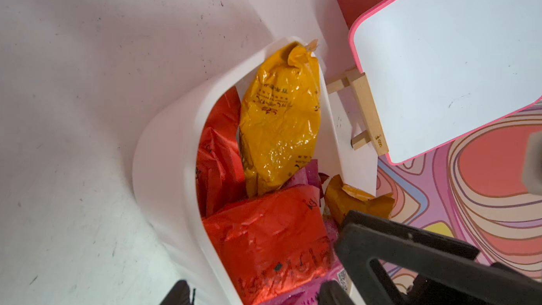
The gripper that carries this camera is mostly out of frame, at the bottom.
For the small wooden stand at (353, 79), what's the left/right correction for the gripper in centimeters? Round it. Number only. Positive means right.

13

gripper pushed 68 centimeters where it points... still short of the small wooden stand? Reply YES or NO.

NO

